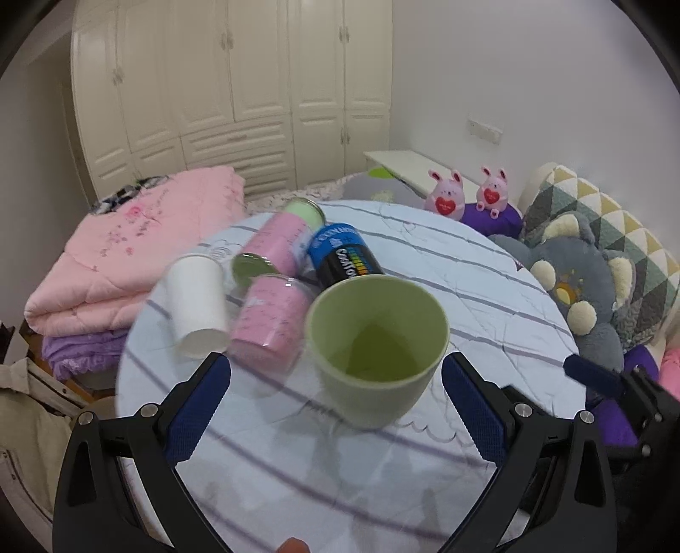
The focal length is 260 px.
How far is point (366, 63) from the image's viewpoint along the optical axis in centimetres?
141.5

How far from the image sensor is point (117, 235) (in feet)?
2.367

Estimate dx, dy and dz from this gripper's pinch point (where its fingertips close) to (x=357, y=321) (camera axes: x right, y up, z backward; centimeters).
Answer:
(1.6, 0.6, -5.3)

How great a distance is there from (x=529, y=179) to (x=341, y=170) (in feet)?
4.838

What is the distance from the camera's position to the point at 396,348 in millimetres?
191

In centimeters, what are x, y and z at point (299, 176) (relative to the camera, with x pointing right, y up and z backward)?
(-26.4, 78.4, -186.5)

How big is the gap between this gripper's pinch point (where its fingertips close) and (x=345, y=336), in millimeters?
56

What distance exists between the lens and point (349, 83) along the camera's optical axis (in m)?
1.502

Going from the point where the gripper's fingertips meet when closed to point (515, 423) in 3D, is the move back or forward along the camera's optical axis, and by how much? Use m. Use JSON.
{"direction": "back", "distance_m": 0.071}

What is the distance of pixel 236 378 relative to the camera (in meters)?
0.215

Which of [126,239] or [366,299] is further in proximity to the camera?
[126,239]

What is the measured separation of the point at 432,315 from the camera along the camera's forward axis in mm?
148

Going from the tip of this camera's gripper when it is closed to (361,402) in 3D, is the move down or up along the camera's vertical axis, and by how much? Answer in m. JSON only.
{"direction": "down", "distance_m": 0.028}

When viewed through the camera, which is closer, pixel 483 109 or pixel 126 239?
pixel 126 239

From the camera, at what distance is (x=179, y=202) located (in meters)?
0.891

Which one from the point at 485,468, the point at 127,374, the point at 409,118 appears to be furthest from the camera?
the point at 409,118

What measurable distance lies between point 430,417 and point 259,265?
0.210 meters

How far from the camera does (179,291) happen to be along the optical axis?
0.216 metres

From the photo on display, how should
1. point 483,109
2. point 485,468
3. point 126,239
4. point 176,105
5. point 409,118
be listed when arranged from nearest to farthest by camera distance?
1. point 485,468
2. point 126,239
3. point 483,109
4. point 176,105
5. point 409,118

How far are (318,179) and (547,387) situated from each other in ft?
6.530

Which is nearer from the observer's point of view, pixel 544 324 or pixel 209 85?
pixel 544 324

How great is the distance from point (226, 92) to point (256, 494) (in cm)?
190.8

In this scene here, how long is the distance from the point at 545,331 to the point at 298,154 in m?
1.884

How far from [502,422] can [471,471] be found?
144 millimetres

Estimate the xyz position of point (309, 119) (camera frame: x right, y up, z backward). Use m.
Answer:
(-0.176, 1.144, -1.611)

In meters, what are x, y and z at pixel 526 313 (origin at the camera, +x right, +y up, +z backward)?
(0.239, -0.042, -0.259)

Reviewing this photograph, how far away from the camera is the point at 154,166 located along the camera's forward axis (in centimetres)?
138.0
